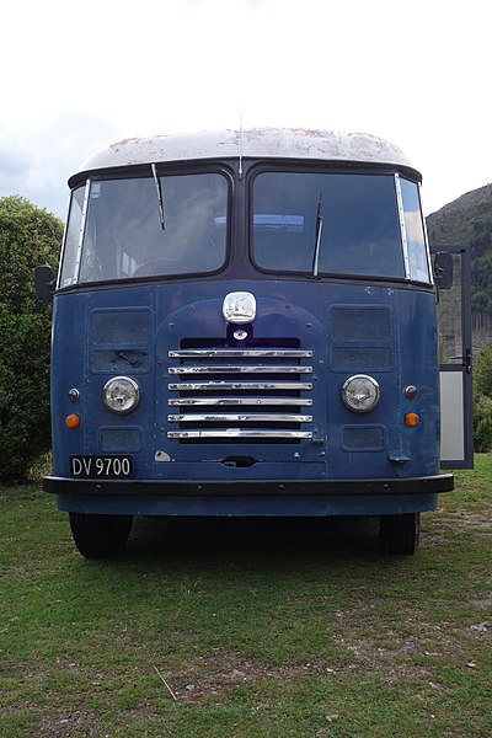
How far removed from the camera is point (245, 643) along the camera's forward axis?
4.04 m

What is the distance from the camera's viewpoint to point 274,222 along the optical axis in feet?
18.0

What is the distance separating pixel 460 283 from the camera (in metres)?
7.04

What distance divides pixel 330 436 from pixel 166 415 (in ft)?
3.35

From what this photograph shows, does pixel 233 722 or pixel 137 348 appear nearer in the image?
pixel 233 722

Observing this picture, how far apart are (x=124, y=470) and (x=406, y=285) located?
7.11ft

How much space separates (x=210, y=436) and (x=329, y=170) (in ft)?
6.48

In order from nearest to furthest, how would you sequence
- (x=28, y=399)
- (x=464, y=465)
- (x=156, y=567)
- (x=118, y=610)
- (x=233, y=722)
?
(x=233, y=722) < (x=118, y=610) < (x=156, y=567) < (x=464, y=465) < (x=28, y=399)

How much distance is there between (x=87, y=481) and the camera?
16.9 feet

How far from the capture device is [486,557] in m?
5.89

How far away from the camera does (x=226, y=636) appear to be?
4.15 meters

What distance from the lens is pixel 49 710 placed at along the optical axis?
3.31 metres

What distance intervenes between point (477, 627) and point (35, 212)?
7.29 metres

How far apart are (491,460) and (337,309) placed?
912cm

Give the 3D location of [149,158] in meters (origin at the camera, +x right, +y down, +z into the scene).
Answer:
(-0.66, -1.44, 5.60)

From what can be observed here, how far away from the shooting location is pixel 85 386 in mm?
5246

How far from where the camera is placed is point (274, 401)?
5.00 metres

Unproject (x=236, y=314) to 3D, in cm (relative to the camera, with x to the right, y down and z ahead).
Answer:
(-6, -34, 510)

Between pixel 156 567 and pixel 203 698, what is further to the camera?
pixel 156 567

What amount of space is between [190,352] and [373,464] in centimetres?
133

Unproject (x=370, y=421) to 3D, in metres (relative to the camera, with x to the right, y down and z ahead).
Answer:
(0.78, 0.32, 5.10)

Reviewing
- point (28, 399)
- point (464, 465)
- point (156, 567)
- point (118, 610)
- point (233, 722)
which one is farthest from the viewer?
point (28, 399)

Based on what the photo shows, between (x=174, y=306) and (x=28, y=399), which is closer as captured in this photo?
(x=174, y=306)
